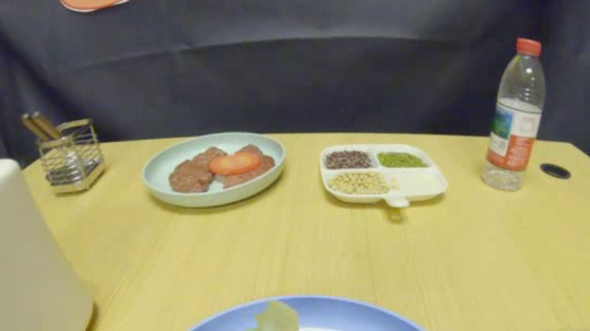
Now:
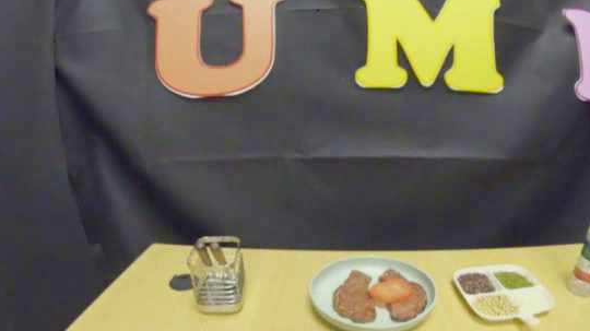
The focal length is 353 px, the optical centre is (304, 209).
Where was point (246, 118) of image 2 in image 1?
[136, 21]
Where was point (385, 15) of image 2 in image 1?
out of view
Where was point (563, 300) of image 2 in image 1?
[463, 189]
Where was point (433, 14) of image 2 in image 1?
out of view
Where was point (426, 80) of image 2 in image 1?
out of view
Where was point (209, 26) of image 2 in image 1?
out of view
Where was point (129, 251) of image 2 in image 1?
hidden
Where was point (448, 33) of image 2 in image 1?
out of view
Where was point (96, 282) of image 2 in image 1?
hidden
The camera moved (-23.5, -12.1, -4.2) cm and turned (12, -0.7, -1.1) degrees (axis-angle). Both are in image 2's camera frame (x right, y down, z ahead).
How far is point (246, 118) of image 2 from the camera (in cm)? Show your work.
In image 1: (136, 21)
Lens distortion: too large to triangulate
Estimated depth ≈ 72.9 cm
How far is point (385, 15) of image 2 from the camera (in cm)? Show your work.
In image 1: out of view, so can't triangulate
Estimated depth ≈ 65.0 cm
